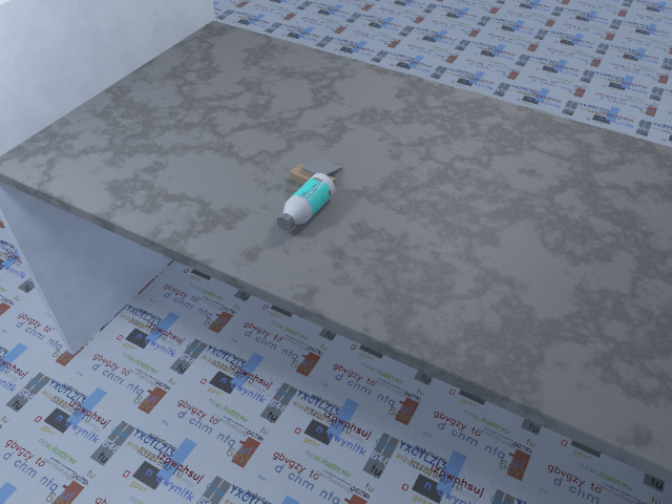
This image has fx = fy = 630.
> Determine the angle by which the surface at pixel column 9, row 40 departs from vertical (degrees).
about 0°
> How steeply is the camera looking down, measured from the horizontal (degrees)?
about 45°
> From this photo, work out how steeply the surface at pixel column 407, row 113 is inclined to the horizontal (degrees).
about 0°
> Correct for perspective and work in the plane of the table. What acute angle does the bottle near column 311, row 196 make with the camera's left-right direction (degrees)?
about 58°
